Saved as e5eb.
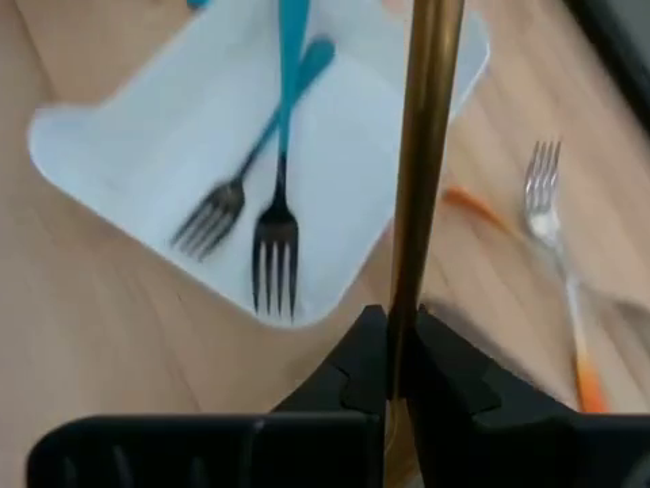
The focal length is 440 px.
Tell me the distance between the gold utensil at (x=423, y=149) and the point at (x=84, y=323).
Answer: 8.8 inches.
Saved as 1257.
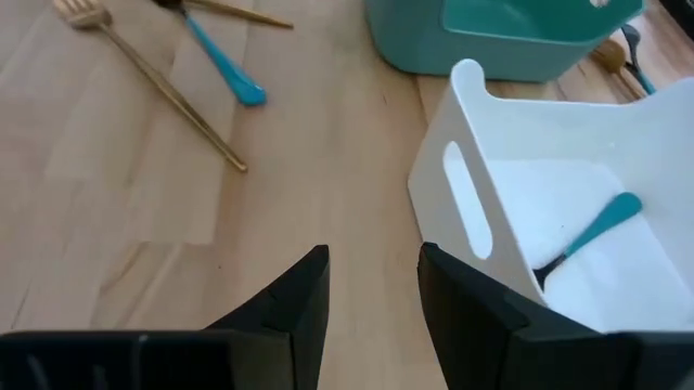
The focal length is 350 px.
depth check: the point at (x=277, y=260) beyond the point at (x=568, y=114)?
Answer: Nope.
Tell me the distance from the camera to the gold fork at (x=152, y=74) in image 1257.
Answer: 9.2 inches.
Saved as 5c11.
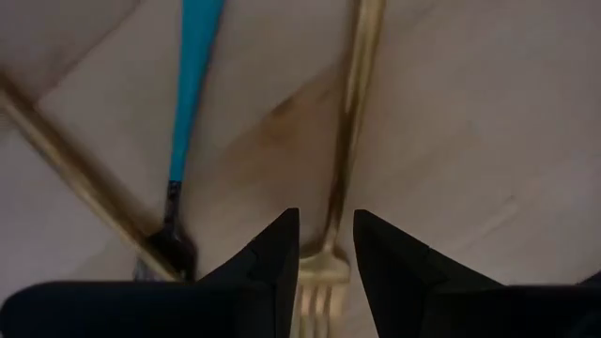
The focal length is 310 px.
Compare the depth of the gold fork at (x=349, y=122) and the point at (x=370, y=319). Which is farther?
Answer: The point at (x=370, y=319).
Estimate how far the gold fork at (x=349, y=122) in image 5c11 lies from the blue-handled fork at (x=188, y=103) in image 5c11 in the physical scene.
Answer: 2.1 inches.
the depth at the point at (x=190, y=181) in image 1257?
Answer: 7.9 inches.
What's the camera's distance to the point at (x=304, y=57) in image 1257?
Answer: 10.7 inches.
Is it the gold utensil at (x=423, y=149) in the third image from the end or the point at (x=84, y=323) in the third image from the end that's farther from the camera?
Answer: The point at (x=84, y=323) in the third image from the end.
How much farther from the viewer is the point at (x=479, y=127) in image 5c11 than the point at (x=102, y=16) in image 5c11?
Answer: 1.0 inches.
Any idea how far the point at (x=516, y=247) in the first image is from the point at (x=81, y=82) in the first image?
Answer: 11.5 inches.
